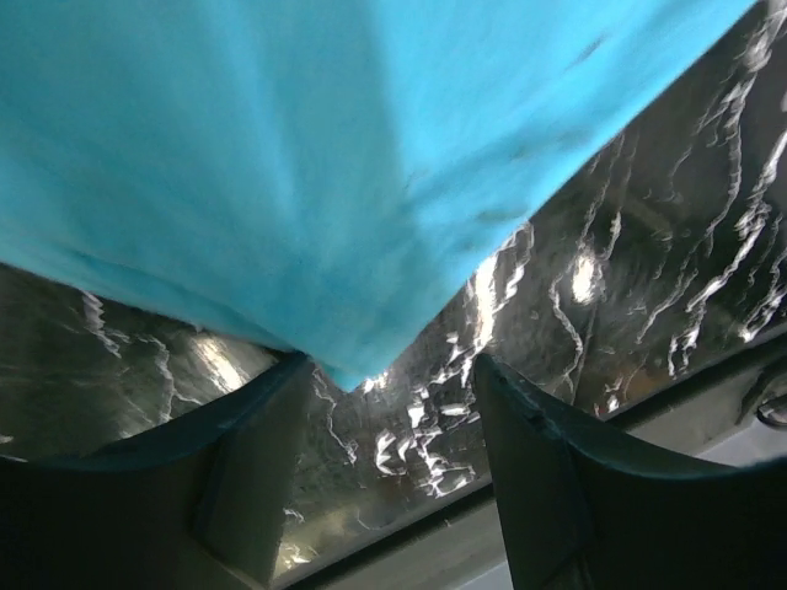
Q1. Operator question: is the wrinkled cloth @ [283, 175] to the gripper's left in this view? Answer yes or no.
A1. yes

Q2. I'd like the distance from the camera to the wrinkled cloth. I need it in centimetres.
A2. ~10.6 cm

